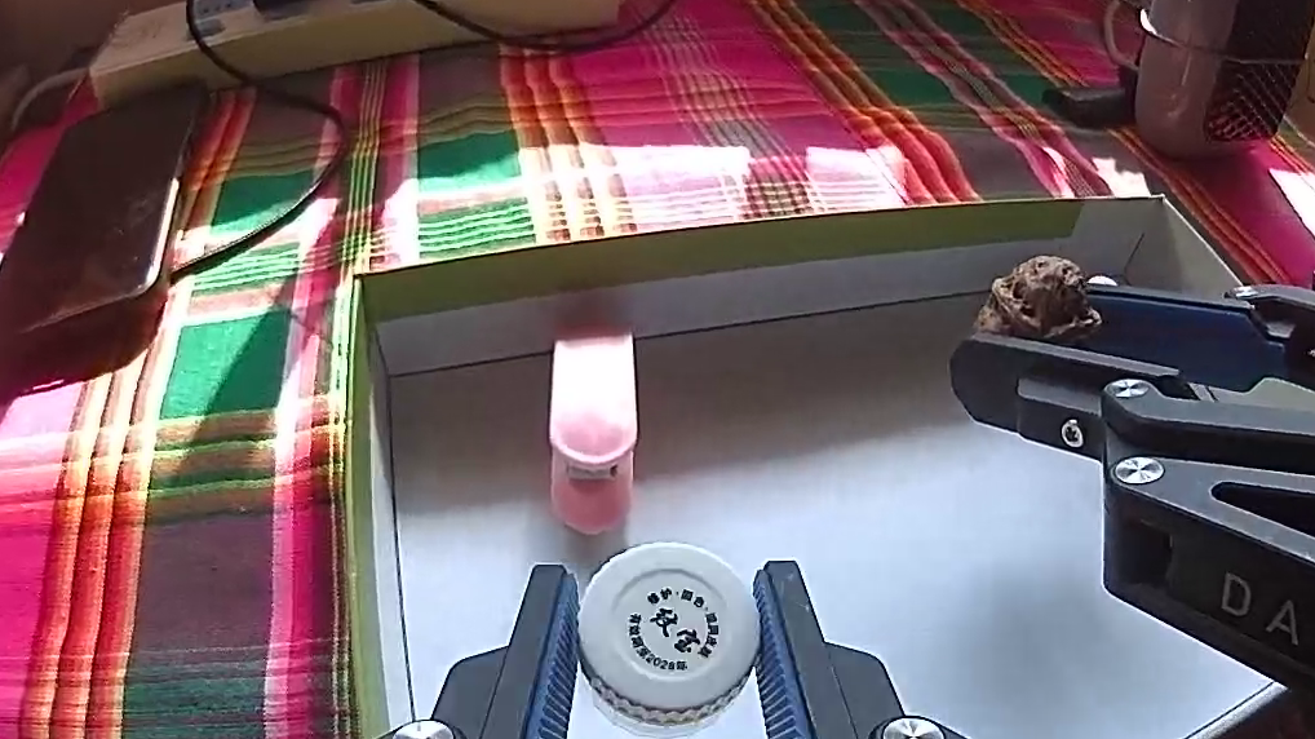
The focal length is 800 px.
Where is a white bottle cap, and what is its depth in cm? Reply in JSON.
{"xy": [672, 634], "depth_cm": 10.9}
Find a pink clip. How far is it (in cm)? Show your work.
Location: (593, 419)
Edge pixels: (592, 335), (592, 534)
Size in the image = 534 - 335 = 199 px
Real size ~ 4.3 cm
Distance from the camera = focal length * real size / size in the image = 800 * 4.3 / 199 = 17.3 cm
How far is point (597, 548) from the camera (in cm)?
16.7
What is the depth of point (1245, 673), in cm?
14.8
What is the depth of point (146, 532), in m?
0.16
